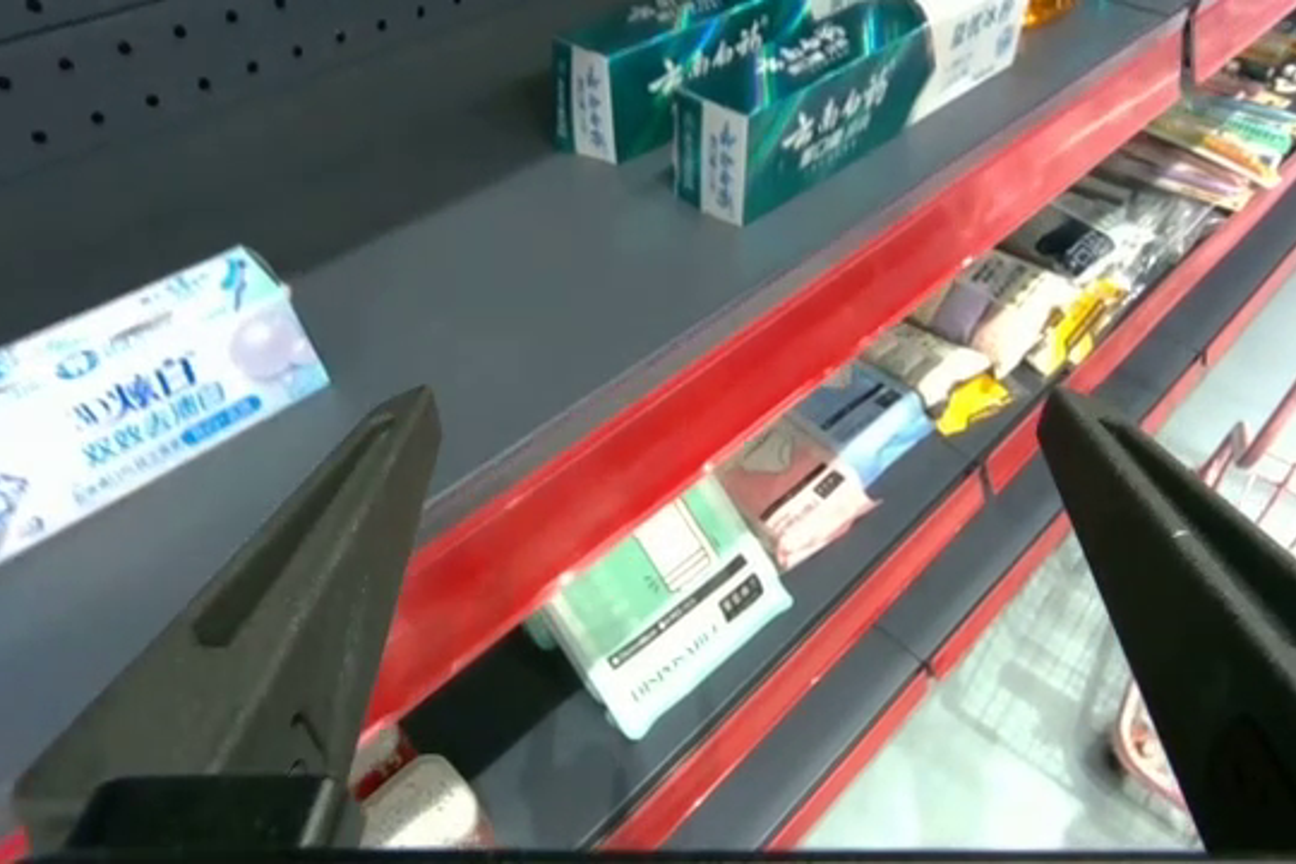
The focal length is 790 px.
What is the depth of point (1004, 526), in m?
1.175
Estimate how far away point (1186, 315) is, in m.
1.474
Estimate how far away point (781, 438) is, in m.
0.755
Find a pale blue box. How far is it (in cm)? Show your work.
Pixel: (111, 411)
Endpoints: (41, 332), (129, 492)
Span in the image = √((129 - 41)² + (492 - 332)²) = 183 px
Actual span ≈ 5.2 cm
Depth = focal length × actual span / span in the image = 790 × 5.2 / 183 = 22.4 cm
